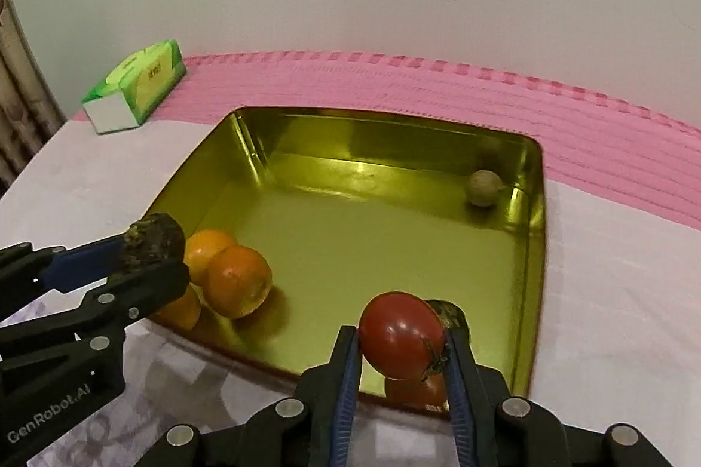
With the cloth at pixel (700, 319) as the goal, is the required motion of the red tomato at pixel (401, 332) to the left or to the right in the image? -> Right.
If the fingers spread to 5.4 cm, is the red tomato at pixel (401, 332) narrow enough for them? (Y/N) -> Y.
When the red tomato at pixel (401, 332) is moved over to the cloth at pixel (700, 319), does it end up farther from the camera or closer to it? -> Farther.
